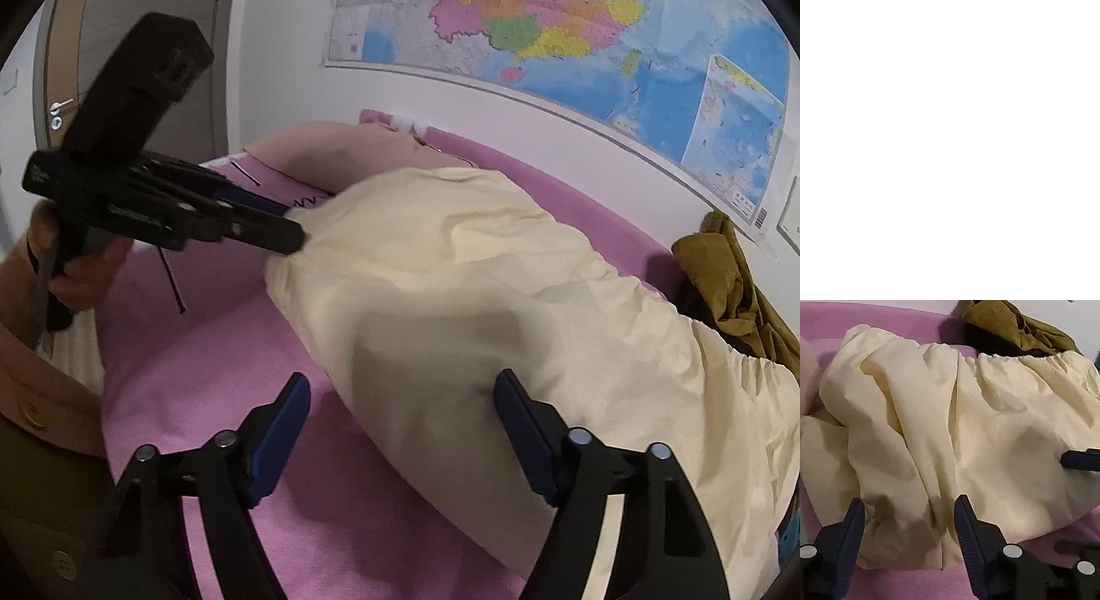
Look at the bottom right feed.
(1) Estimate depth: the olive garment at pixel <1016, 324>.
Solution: That's 0.393 meters.
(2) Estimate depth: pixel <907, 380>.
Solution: That's 0.183 meters.
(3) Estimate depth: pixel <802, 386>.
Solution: That's 0.186 meters.
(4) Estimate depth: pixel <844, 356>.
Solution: That's 0.191 meters.
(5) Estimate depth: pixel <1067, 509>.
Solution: That's 0.200 meters.
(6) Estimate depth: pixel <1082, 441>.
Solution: That's 0.255 meters.
